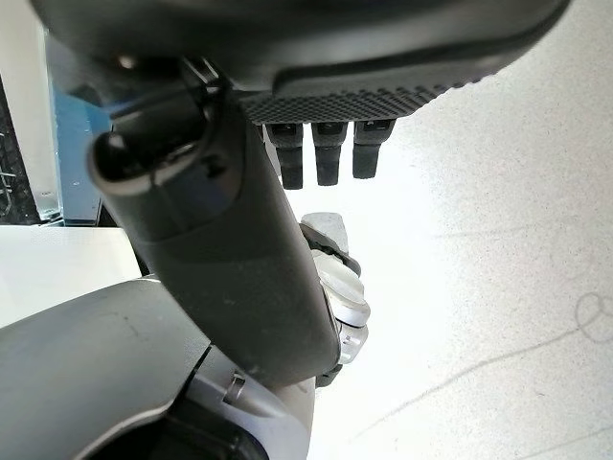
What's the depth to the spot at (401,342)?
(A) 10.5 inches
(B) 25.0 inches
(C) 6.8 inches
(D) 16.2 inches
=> (B) 25.0 inches
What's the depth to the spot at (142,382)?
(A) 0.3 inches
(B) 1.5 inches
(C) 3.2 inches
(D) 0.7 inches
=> (C) 3.2 inches
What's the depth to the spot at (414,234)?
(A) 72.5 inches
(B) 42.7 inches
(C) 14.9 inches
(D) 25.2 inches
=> (D) 25.2 inches
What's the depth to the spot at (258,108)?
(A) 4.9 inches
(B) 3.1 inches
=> (B) 3.1 inches
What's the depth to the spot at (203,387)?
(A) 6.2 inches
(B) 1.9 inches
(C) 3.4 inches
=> (C) 3.4 inches
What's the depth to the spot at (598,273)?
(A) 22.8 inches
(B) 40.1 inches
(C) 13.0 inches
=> (A) 22.8 inches
